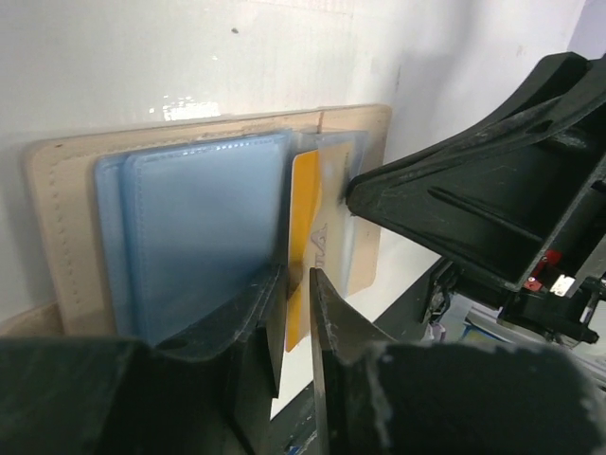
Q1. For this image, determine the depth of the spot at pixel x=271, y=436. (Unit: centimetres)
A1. ~23.5 centimetres

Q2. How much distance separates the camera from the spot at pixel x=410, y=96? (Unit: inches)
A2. ~8.1 inches

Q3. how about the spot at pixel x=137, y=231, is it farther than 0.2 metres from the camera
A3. No

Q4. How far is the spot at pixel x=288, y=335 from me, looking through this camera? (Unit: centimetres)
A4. ~17.0 centimetres

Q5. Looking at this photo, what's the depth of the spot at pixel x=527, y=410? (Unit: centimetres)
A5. ~3.0 centimetres

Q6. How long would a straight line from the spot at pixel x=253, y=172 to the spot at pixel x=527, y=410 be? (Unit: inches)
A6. ~4.3 inches

